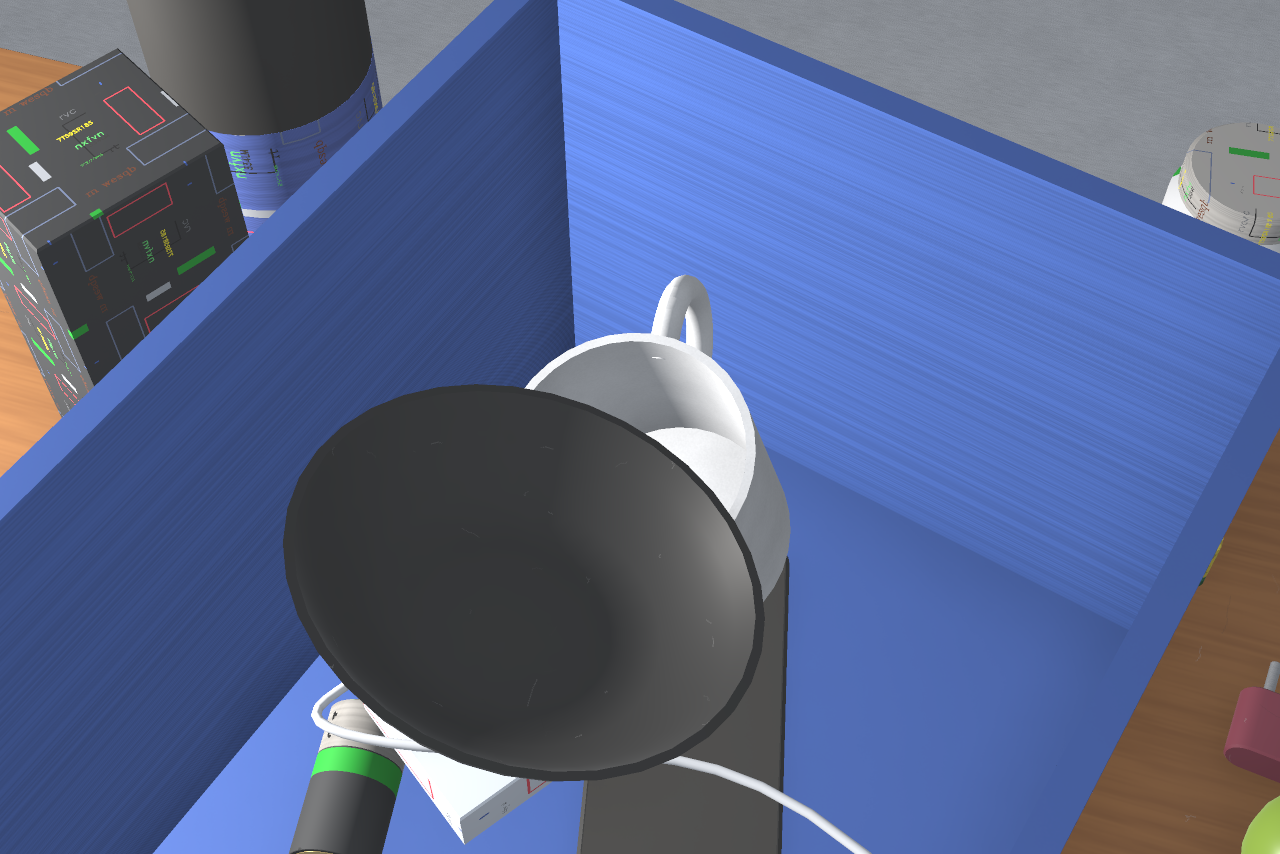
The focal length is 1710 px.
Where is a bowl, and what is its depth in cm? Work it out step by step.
Location: (523, 583)
Opposite edges: (288, 505), (757, 661)
Span in pixels = √((757 - 288)² + (661 - 505)²) = 494 px
Physical span ≈ 14.3 cm
Depth = focal length × physical span / span in pixels = 1710 × 14.3 / 494 = 49.5 cm
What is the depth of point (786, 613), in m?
0.698
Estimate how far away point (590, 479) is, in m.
0.552
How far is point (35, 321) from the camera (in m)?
0.645
